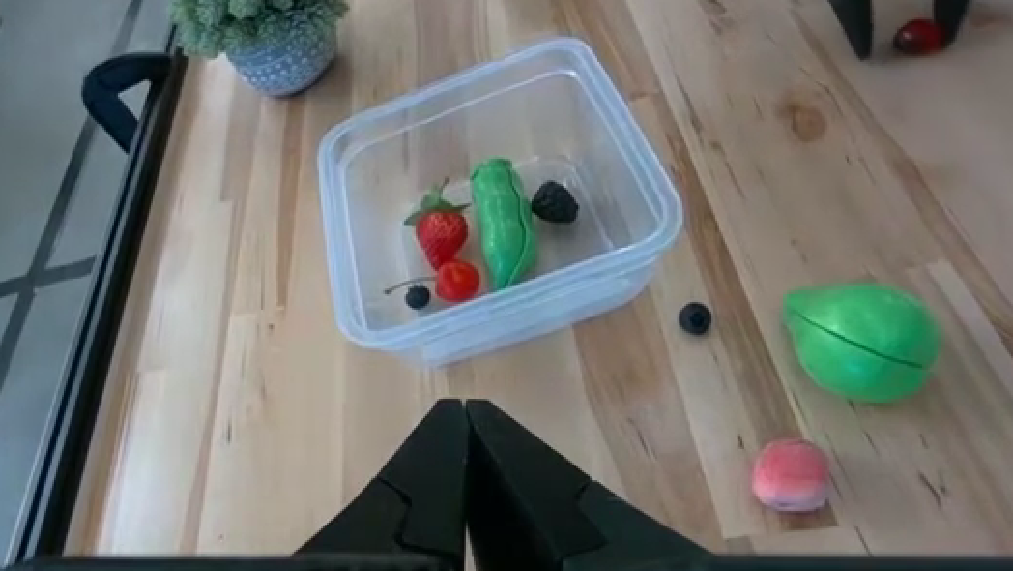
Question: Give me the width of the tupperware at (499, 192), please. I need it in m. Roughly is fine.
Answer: Approximately 0.17 metres.

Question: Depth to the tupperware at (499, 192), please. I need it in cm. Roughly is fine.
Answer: Approximately 36 centimetres.

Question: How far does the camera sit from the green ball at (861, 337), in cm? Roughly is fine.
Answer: Approximately 24 centimetres.

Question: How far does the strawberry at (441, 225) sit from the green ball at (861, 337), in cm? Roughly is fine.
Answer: Approximately 21 centimetres.

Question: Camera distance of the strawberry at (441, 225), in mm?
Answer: Approximately 368 millimetres.

